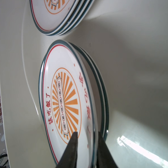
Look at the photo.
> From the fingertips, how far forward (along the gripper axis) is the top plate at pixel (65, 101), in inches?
~2.5 in
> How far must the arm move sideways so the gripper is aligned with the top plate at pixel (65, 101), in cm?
left by 3.1 cm
